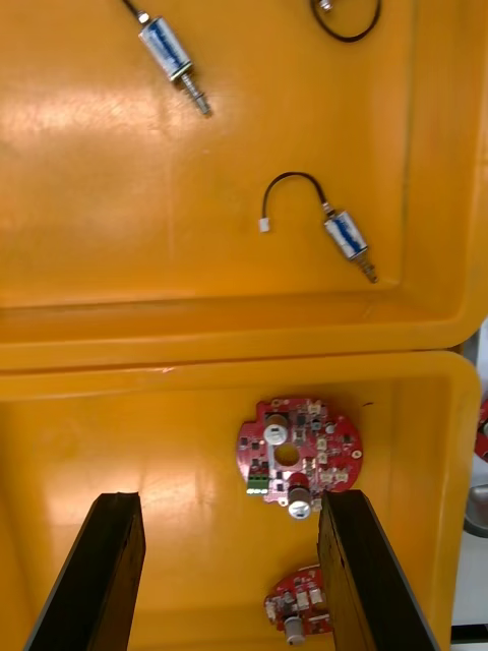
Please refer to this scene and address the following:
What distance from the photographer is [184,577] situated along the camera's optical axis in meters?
0.33

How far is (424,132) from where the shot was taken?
0.23 meters

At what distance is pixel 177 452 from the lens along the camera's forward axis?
0.30 meters

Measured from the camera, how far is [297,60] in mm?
236

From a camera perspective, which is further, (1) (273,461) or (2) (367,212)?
(1) (273,461)

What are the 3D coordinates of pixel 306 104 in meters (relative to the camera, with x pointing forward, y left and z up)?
(0.242, -0.044, 0.129)

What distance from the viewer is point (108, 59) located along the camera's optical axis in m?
0.23

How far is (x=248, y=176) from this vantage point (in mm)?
252

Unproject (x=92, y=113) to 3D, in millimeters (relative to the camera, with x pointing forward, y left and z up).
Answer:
(240, 86, 123)

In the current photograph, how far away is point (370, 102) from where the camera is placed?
243 mm

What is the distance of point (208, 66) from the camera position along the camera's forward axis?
236 mm

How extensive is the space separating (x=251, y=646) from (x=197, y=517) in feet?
0.47

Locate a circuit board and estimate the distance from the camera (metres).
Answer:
(299,457), 0.295 metres

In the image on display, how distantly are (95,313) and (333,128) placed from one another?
0.19 metres

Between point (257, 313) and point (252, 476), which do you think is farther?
point (252, 476)

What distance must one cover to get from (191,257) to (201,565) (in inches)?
9.86

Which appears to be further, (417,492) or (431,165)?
(417,492)

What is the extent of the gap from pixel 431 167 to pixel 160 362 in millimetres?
190
